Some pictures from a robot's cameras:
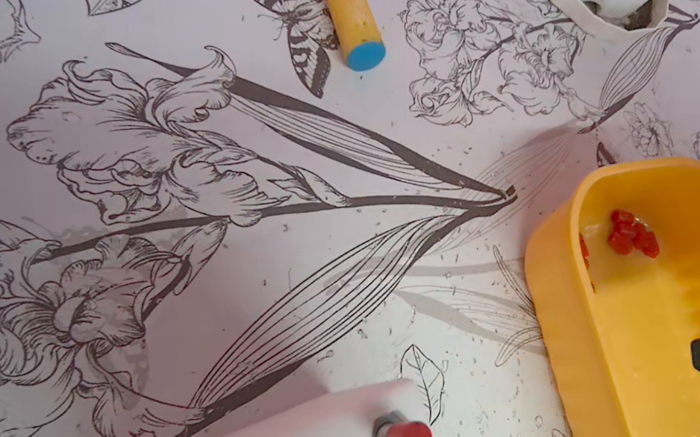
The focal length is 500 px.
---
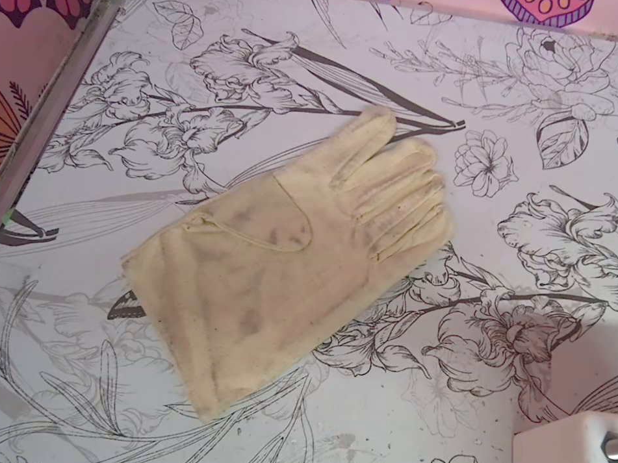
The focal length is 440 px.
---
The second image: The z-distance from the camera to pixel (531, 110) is 38.0 cm.
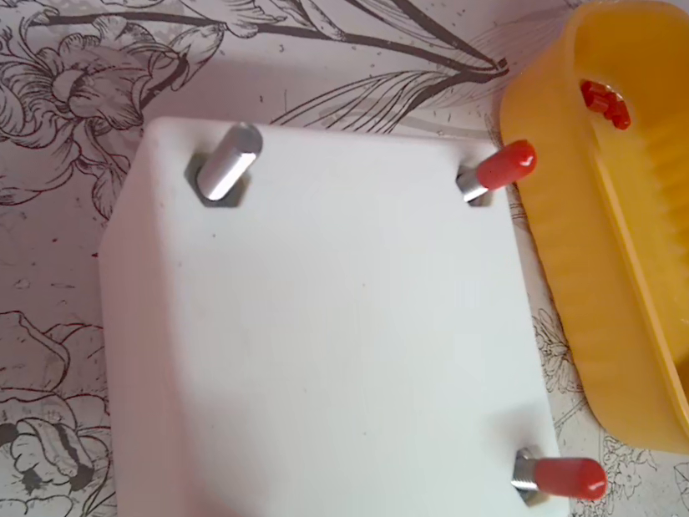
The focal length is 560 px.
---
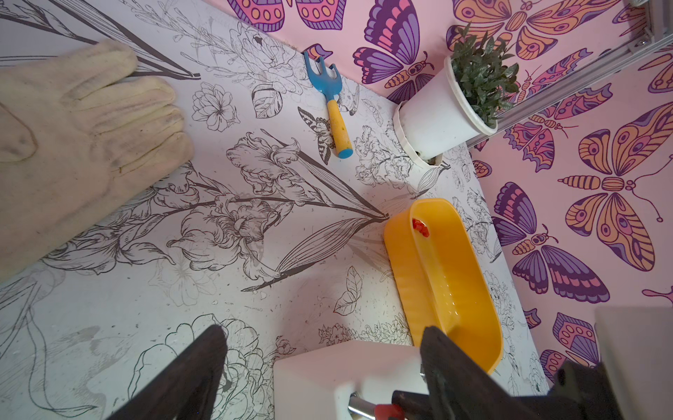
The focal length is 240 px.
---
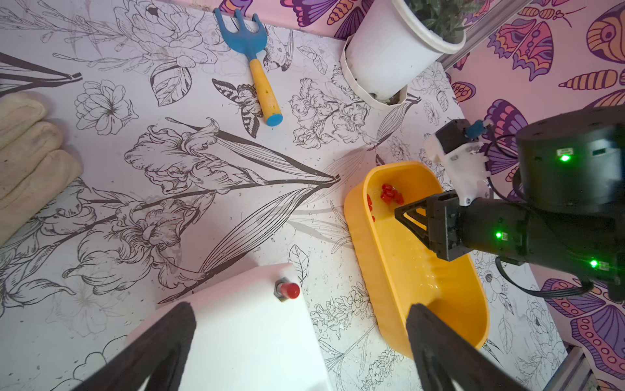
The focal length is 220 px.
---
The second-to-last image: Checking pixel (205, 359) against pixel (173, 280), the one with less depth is pixel (205, 359).
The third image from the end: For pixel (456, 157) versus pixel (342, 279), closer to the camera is pixel (342, 279).
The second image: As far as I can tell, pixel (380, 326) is 30.6 cm from the camera.
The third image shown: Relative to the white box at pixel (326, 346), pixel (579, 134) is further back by 15.0 cm.
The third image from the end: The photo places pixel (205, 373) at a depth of 11.8 cm.
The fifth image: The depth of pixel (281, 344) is 14.9 cm.
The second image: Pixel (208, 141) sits 40.1 cm from the camera.
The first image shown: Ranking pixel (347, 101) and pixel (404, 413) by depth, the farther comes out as pixel (347, 101).
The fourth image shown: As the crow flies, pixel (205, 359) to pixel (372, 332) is 28.3 cm.
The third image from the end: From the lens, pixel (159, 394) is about 12.3 cm away.
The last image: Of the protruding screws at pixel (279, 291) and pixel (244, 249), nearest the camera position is the protruding screws at pixel (279, 291).
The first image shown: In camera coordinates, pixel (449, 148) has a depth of 33.4 cm.
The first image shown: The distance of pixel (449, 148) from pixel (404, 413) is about 21.0 cm.
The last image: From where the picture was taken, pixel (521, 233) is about 20.5 cm away.
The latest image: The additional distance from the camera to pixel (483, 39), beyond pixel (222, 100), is 27.2 cm.
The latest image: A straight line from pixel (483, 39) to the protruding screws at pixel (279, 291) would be 78.9 cm long.
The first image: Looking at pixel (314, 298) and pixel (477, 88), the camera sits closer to pixel (314, 298).
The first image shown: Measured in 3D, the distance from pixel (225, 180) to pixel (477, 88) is 18.6 cm.
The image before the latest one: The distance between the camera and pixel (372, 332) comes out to 31.8 cm.
